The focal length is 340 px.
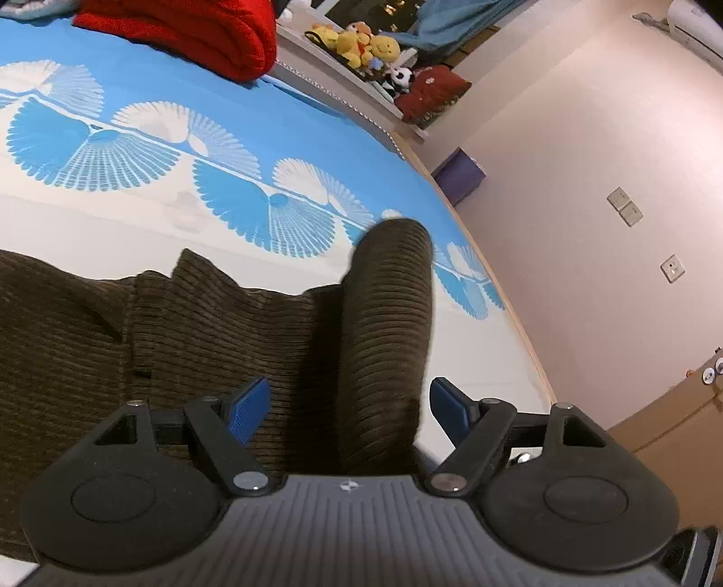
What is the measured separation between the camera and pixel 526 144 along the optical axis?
140.4 centimetres

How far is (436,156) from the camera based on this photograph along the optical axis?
163.9cm

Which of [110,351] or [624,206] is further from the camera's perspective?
[624,206]

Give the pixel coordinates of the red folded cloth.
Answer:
(190, 32)

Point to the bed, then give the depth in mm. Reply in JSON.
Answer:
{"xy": [135, 211], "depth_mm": 320}

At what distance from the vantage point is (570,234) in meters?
1.230

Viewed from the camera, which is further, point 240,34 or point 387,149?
point 387,149

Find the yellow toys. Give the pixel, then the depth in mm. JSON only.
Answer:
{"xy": [361, 43], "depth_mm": 1323}

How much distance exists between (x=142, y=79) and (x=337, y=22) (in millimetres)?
1956

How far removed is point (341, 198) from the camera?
0.716 m

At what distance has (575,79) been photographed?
46.63 inches

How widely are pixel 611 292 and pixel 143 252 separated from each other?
1497 mm

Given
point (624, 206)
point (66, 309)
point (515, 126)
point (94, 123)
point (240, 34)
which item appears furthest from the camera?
point (515, 126)

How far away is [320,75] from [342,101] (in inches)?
6.57

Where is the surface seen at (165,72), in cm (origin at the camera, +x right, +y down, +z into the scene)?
(-41.8, -50.4, 52.5)

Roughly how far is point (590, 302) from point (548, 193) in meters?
0.548

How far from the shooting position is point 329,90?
1310 millimetres

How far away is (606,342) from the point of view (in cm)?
106.7

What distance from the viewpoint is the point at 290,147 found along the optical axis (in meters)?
0.704

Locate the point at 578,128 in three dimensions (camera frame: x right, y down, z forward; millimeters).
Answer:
(1095, -838, 1202)

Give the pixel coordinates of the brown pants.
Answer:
(180, 342)
